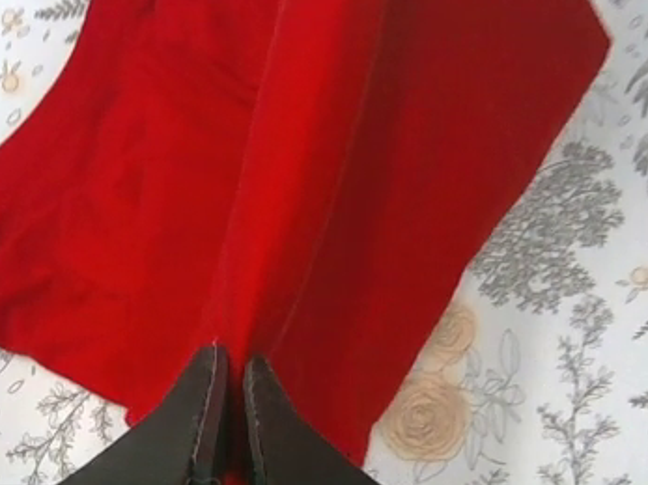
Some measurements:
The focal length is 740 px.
Please determine how far apart the surface at (88, 243) and the surface at (577, 331) are.
The surface at (88, 243) and the surface at (577, 331) sit about 0.224 m from each other.

Tell me how far into the scene the surface at (4, 338) sits, measured from the camera.
The distance from the camera to the surface at (4, 338) is 0.322 m.

Quick one: depth of the surface at (118, 40)?
The distance between the lens and the surface at (118, 40) is 0.342 m.

For this image, determine the depth of the surface at (62, 355).
The depth of the surface at (62, 355) is 0.323 m.

Distance of the surface at (219, 114) from the lens?
By my estimate, the surface at (219, 114) is 0.342 m from the camera.

camera to the surface at (620, 482) distance pls
The range from the camera to the surface at (620, 482) is 0.330 m.

